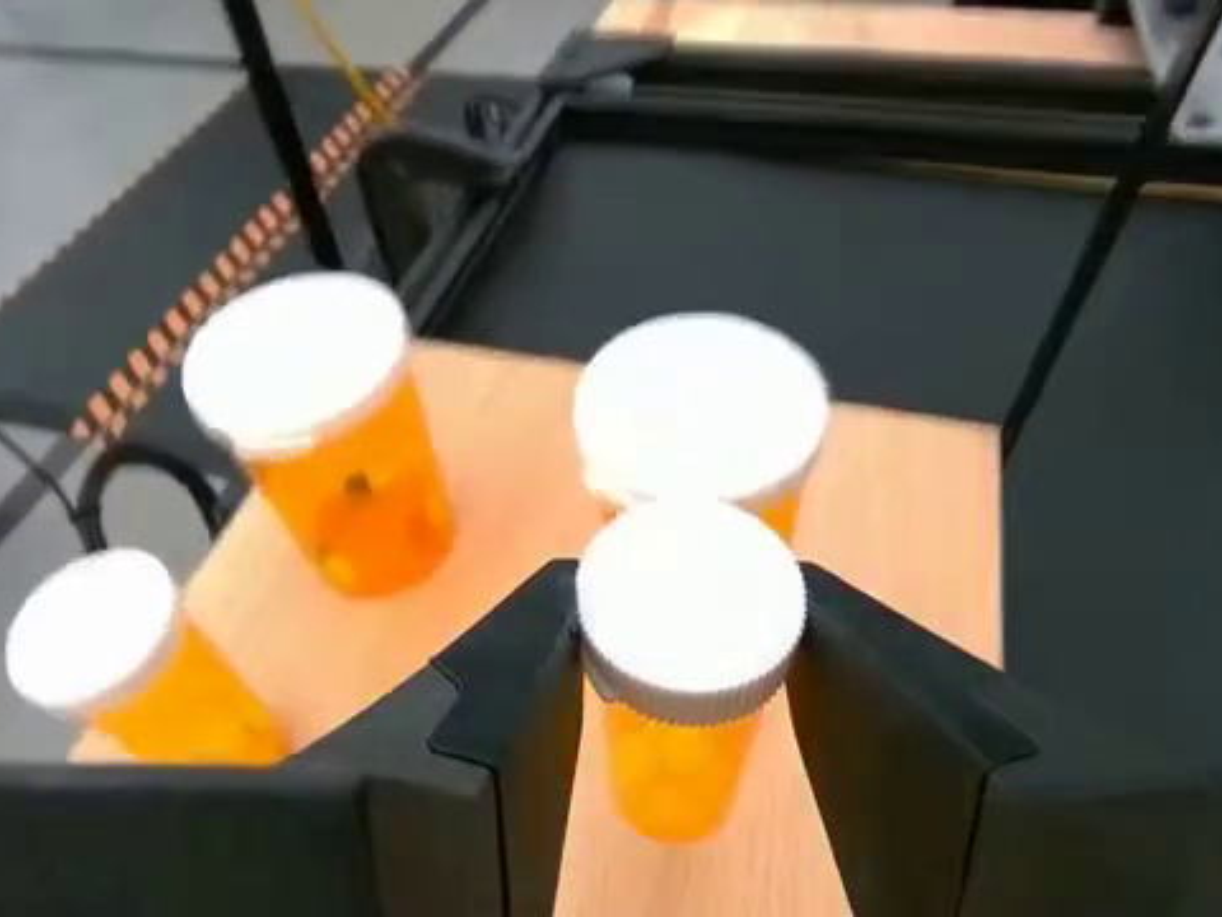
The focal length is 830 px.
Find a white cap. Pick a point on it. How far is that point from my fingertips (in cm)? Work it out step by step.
Where the fingertips would meet: pixel (679, 611), depth ≈ 11.0 cm
White cap: pixel (688, 584), depth ≈ 9.4 cm
Forward = object depth − fingertip depth = 9.4 − 11.0 = -1.6 cm
Right of the fingertips ≈ 0.0 cm
Down from the fingertips ≈ -0.6 cm
Total distance = √(forward² + right² + down²) = √((-1.6)² + 0.0² + (-0.6)²) = 1.7 cm
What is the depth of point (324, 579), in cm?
20.3
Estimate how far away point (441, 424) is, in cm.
24.0
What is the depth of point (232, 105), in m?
2.370
